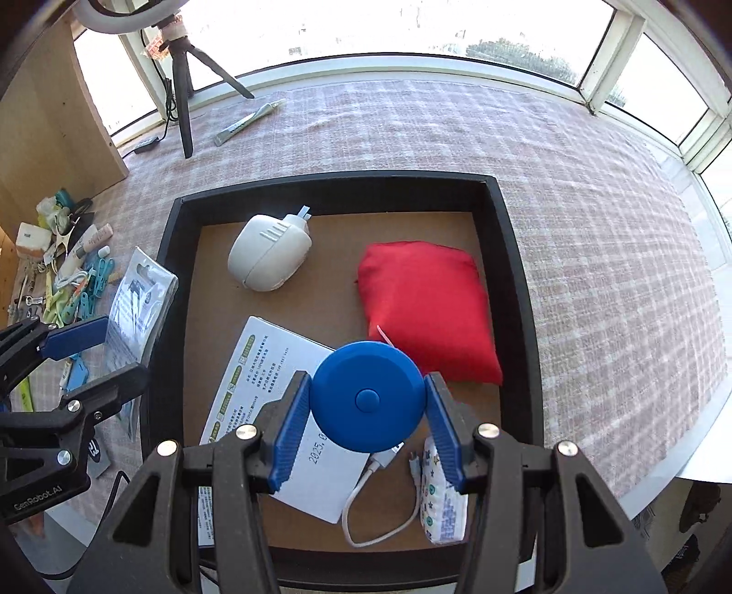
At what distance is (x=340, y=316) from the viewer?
0.784ft

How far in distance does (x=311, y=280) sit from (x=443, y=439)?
0.193 m

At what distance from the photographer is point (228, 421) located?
0.582 ft

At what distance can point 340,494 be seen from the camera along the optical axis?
0.163 m

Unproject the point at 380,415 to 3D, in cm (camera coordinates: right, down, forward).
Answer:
(0.6, 4.6, 11.0)

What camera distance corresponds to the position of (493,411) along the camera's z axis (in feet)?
0.701

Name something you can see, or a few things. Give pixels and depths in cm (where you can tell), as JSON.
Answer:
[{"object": "round blue disc", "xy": [366, 398], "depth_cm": 11.1}, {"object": "star-patterned tissue pack", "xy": [445, 507], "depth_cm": 14.4}, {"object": "white moulded gadget", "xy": [270, 258], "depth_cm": 20.0}, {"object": "white cable", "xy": [345, 516]}, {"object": "red fabric pouch", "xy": [425, 306], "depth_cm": 19.2}, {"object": "white printed sheet", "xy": [265, 366], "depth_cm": 19.0}]

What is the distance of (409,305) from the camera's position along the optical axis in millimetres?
191

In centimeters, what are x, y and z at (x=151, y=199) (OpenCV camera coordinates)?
(-30.4, -14.9, 29.2)

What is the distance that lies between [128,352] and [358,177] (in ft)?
0.719

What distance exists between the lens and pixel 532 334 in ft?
0.610

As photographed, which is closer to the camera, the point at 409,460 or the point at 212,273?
the point at 409,460

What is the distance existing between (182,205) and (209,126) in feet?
0.729

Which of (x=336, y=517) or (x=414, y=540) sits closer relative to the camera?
(x=336, y=517)

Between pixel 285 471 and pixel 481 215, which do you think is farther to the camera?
pixel 481 215

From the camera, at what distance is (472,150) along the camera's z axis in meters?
0.304

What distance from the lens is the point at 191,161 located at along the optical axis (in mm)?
306
